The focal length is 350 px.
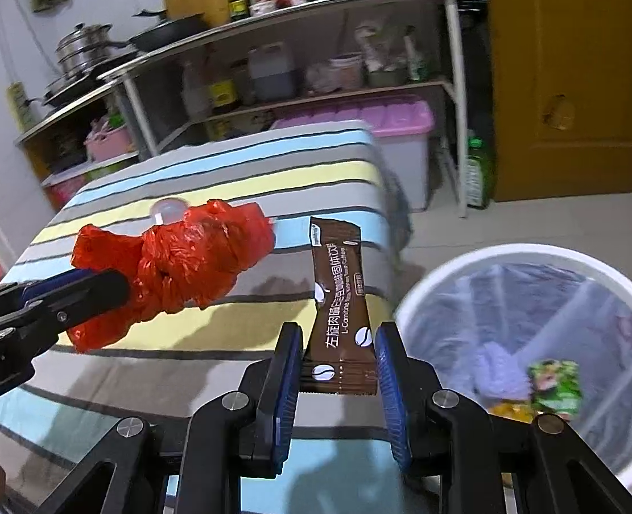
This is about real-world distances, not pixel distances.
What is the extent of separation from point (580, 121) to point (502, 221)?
0.450 m

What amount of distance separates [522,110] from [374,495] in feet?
3.613

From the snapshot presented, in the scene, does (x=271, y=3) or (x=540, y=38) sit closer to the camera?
(x=540, y=38)

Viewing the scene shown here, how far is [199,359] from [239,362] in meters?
0.031

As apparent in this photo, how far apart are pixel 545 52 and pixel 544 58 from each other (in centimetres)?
2.1

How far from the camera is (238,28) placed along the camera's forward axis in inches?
31.96

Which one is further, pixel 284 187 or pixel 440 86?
pixel 440 86

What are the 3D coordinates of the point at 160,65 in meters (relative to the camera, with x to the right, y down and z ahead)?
(-0.609, -0.727, 1.107)

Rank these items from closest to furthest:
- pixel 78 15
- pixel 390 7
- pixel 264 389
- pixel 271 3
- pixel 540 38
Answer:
1. pixel 264 389
2. pixel 540 38
3. pixel 390 7
4. pixel 271 3
5. pixel 78 15

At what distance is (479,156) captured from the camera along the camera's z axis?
0.975m

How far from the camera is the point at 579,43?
67.5 cm

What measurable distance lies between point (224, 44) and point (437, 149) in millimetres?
971

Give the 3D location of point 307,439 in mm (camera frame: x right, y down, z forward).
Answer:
(-5, 96, 167)

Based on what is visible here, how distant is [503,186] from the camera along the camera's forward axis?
104.5cm

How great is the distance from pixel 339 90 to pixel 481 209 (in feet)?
2.109

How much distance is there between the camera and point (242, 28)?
82.7cm

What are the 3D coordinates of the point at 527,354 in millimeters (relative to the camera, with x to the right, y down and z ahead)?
(233, 111, 328)

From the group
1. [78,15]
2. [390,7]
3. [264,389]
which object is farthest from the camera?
[78,15]

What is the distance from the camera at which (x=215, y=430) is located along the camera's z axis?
6.9cm

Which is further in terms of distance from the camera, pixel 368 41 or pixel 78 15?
pixel 78 15

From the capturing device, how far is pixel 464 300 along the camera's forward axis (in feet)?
1.006

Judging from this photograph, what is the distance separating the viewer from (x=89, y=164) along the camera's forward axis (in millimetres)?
1163

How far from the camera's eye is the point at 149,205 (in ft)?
1.442
